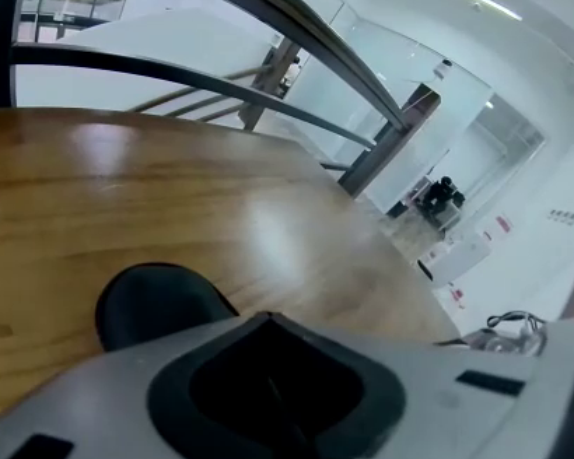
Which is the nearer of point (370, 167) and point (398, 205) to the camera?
point (370, 167)

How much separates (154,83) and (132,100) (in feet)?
0.711

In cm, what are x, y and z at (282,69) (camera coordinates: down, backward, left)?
(-167.4, -186.0, 1.5)

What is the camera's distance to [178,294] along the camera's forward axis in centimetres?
10.8

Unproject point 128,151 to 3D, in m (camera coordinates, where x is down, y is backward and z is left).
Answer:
(-0.086, -0.189, 0.179)

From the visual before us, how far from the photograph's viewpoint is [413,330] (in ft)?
0.907

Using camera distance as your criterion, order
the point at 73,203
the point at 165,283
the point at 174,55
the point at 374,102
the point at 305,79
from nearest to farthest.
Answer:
the point at 165,283 → the point at 73,203 → the point at 374,102 → the point at 174,55 → the point at 305,79

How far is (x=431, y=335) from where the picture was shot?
29.8cm

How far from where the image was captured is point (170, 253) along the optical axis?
15.5cm

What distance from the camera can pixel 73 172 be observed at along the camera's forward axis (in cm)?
13.5

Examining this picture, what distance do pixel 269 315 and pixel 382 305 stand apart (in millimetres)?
224

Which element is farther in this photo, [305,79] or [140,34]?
[305,79]

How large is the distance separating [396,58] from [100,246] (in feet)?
13.299

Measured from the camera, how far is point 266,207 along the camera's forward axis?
10.62 inches

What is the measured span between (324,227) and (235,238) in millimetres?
154

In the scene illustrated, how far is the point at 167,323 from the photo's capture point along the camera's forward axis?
9.5 cm

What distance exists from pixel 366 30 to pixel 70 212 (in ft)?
14.599

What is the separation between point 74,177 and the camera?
0.134 meters

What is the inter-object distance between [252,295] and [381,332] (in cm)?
17.0

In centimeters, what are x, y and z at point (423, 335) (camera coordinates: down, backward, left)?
(16.2, -28.3, -20.8)

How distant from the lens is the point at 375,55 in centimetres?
270.8

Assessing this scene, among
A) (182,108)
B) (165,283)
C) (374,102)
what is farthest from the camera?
(182,108)
